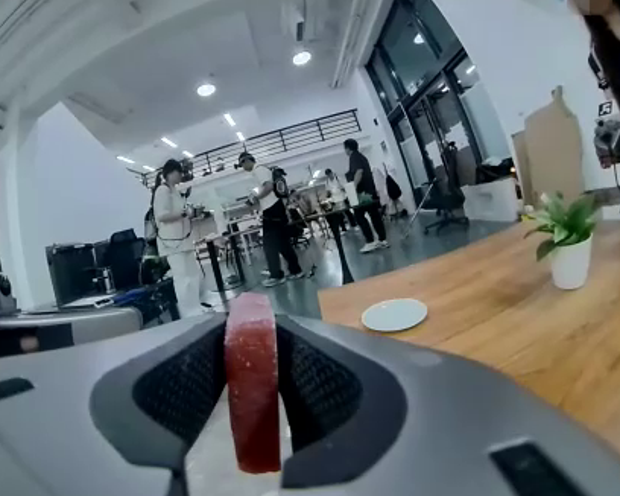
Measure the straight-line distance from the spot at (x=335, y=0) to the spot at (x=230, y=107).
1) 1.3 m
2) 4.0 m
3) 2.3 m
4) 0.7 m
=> 2
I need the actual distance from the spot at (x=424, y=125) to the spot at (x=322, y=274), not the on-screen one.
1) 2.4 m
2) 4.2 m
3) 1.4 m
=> 2
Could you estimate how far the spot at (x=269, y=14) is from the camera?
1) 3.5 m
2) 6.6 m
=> 1
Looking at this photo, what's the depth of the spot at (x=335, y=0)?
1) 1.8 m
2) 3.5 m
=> 2
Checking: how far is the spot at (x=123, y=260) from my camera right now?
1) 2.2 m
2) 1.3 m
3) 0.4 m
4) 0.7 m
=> 1
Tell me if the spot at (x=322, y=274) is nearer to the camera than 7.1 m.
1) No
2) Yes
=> 2
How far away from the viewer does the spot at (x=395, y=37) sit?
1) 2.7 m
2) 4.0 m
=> 2
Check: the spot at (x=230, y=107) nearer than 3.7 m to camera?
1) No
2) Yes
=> 1
